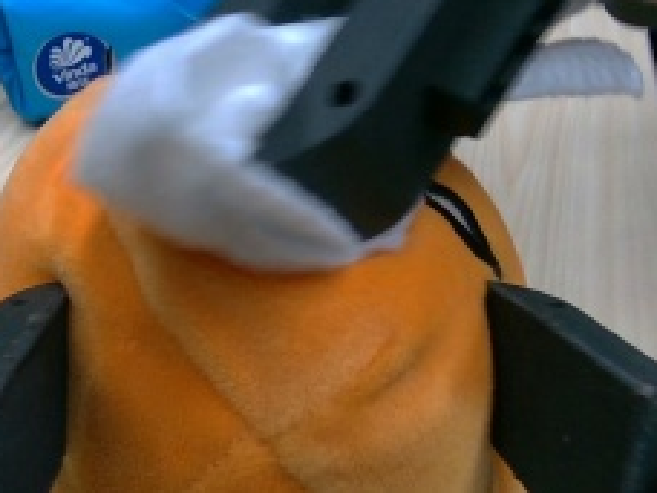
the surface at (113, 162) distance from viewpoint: 0.06m
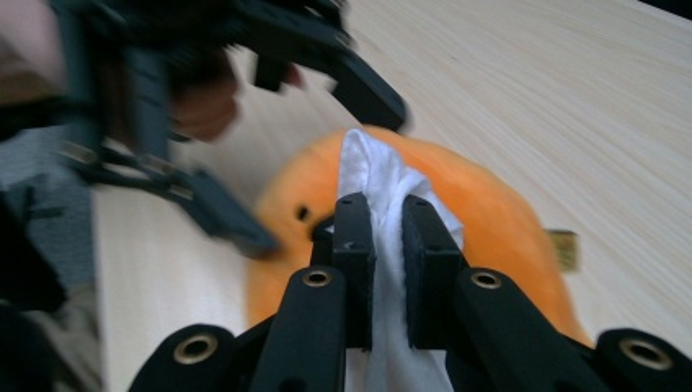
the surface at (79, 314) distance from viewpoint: 0.32m
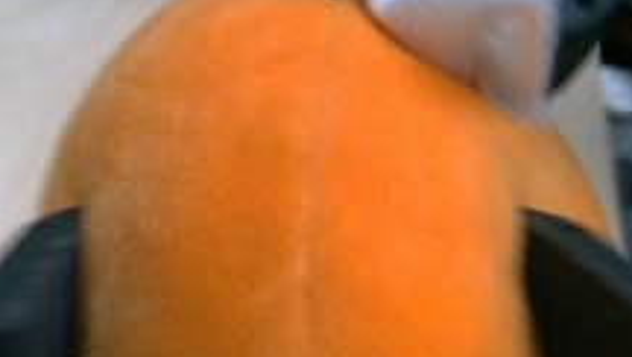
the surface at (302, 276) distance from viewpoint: 0.07m
